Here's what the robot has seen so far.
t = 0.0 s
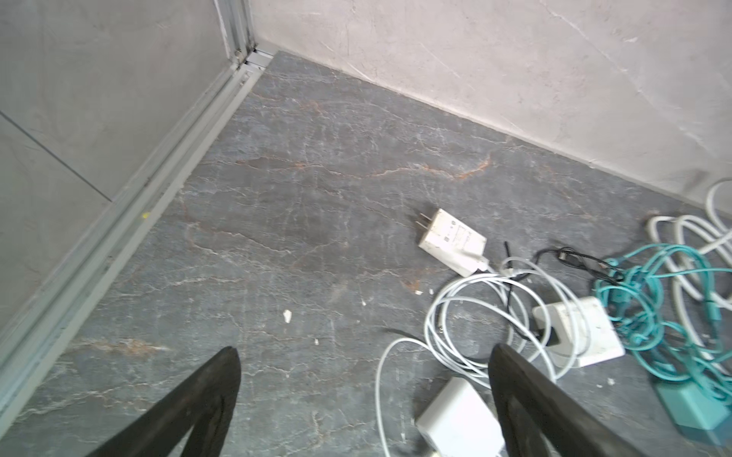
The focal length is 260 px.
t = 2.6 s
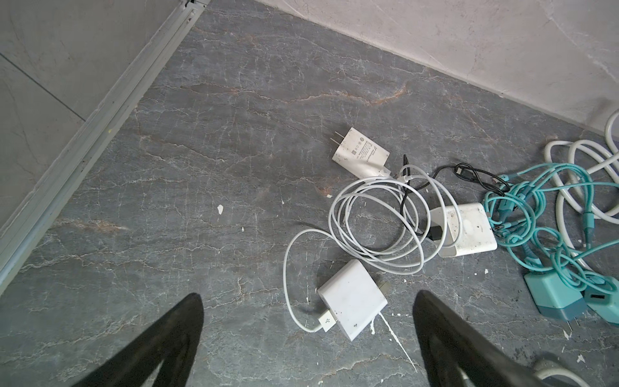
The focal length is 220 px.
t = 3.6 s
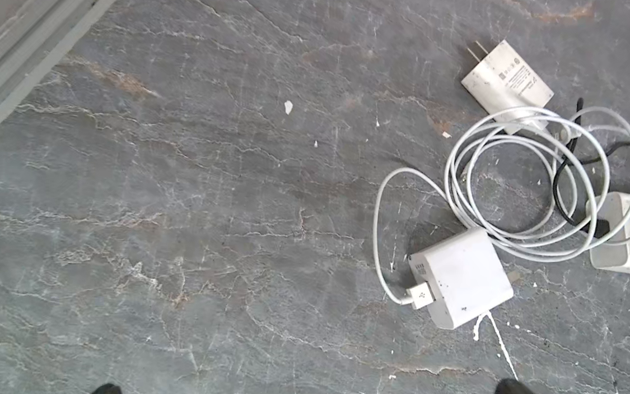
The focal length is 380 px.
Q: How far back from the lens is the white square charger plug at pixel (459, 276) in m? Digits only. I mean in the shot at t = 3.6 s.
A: 0.250
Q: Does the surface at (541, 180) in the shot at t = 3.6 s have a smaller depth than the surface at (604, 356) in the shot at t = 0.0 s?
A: no
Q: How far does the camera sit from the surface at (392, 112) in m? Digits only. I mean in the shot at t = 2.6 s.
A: 0.332
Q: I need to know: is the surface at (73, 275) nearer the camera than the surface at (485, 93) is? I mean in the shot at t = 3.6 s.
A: yes
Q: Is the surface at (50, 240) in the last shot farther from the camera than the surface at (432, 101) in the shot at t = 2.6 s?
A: no
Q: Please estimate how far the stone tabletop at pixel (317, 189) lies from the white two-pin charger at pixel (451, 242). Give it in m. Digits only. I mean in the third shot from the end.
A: 0.157
